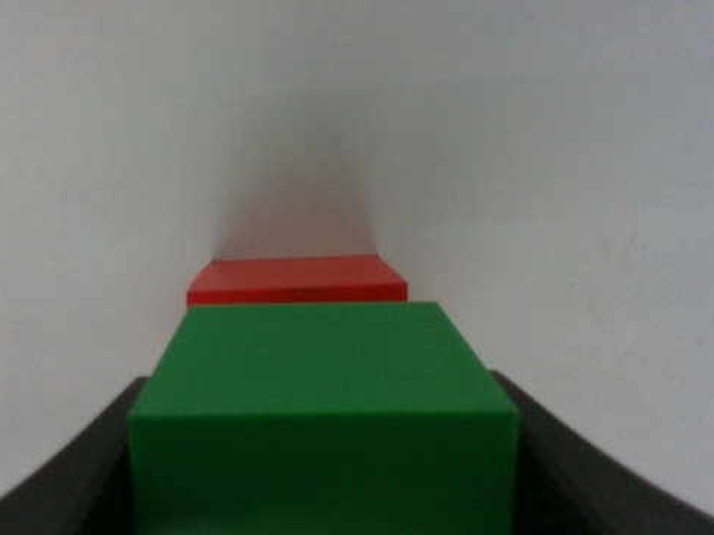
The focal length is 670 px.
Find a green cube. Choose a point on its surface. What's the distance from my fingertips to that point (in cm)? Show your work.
Where the fingertips would meet: pixel (324, 452), depth ≈ 11.9 cm
Green cube: pixel (323, 401), depth ≈ 9.4 cm
Ahead = object depth - fingertip depth = 9.4 - 11.9 = -2.5 cm
Right of the fingertips ≈ -0.2 cm
Down from the fingertips ≈ -1.4 cm
Straight-line distance = √(ahead² + right² + down²) = √((-2.5)² + (-0.2)² + (-1.4)²) = 2.9 cm
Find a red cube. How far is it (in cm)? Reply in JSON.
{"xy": [296, 278], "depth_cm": 16.4}
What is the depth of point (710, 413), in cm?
20.6
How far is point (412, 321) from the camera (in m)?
0.139
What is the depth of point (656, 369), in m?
0.204
